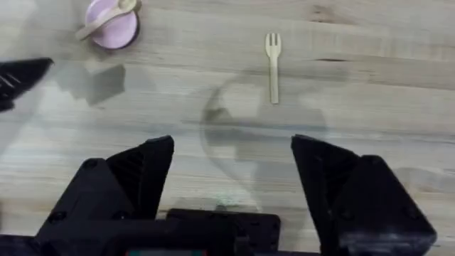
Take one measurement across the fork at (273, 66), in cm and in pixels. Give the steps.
Physical size ≈ 11.3 cm
Endpoints: (273, 33), (273, 103)
Size in the image = 103 - 33 = 70 px
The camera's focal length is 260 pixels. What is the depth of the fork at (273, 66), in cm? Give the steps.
Distance = focal length · physical size / size in the image = 260 · 11.3 / 70 = 42.0 cm
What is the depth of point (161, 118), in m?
0.44
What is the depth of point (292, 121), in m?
0.44
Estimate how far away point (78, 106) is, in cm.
43.1
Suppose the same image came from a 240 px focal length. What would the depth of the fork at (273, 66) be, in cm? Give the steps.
Distance = focal length · physical size / size in the image = 240 · 11.3 / 70 = 38.7 cm
